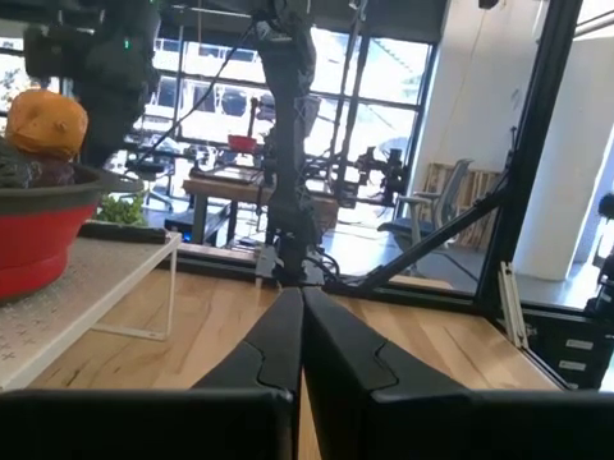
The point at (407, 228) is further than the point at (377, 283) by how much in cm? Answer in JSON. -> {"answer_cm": 242}
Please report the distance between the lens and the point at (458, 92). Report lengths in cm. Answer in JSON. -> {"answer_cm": 437}
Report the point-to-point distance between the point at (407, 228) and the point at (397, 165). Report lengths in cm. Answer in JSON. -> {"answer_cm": 104}
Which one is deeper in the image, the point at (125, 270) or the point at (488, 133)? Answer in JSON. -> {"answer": "point at (488, 133)"}
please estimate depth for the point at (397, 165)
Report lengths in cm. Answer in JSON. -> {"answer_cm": 224}
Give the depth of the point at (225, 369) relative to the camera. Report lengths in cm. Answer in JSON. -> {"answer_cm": 6}
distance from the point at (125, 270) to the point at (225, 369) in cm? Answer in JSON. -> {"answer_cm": 31}
